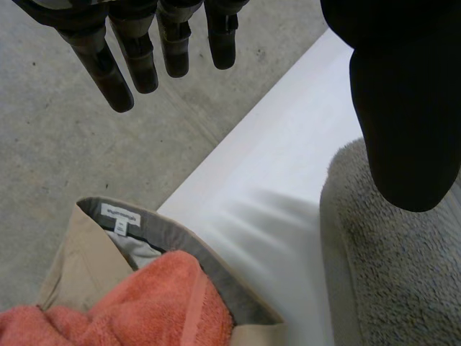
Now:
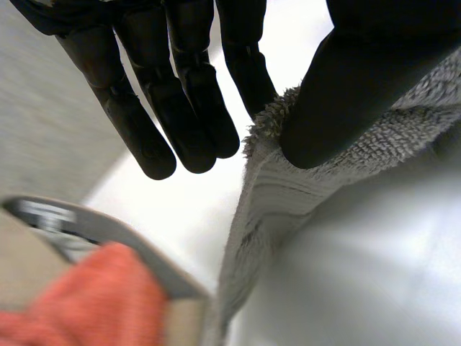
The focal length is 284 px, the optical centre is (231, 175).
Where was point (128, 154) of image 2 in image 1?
[199, 166]
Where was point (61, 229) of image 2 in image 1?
[129, 233]
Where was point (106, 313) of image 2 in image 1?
[161, 326]
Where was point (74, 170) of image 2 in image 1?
[148, 179]
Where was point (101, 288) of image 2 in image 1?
[160, 297]
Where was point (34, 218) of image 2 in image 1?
[107, 220]
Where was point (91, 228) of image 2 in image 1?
[157, 233]
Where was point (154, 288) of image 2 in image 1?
[216, 304]
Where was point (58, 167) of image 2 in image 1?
[134, 175]
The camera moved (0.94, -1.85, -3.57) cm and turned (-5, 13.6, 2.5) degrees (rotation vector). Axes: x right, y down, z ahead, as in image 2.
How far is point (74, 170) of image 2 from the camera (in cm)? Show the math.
In image 1: (148, 179)
Lens distortion: small
Without the rotation = (148, 179) rotated by (5, -13.6, -2.5) degrees = (67, 159)
Shift in y = 159 - 170 = -11 px
Pixels from centre = 159 - 175 = -16 px
Depth = (focal length · move down - pixels from centre · move ahead) / shift = (284 · (-1.85) - (-16) · (-3.57)) / (-11) = (-525.4 - 57.12) / (-11) = -582.52 / (-11) = 53.0 cm
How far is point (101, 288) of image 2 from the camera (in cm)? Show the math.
In image 1: (160, 297)
Lens distortion: small
Without the rotation = (160, 297) rotated by (5, -13.6, -2.5) degrees = (92, 283)
Shift in x = 92 - 101 = -9 px, too small to triangulate
Depth by eye ≈ 25.5 cm
